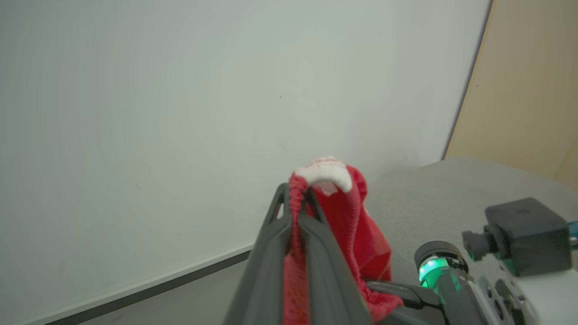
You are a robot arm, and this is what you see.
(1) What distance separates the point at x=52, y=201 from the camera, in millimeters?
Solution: 458 mm
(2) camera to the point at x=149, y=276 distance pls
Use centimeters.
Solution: 64.4 cm
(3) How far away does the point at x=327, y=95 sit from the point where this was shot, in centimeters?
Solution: 78.0 cm
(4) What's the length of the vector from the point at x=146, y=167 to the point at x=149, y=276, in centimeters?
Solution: 34.5 cm
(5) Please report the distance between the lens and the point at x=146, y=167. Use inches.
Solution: 21.4 in
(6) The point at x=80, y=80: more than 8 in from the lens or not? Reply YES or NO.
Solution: YES
